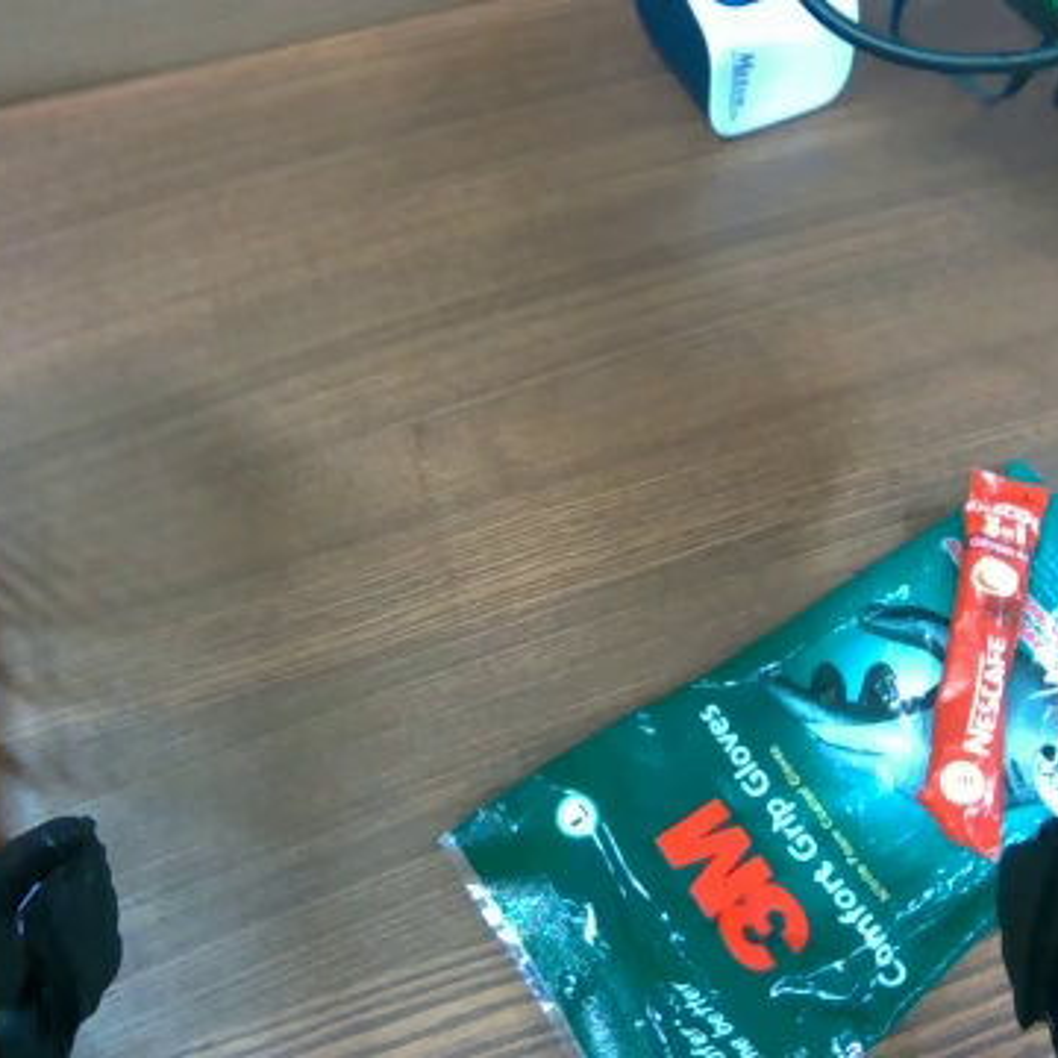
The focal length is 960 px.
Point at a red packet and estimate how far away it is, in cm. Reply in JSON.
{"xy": [965, 797], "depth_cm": 34.2}
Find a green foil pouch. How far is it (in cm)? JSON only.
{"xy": [730, 894], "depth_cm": 32.8}
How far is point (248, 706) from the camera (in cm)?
37.7
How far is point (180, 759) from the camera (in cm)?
36.8
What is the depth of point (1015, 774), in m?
0.351
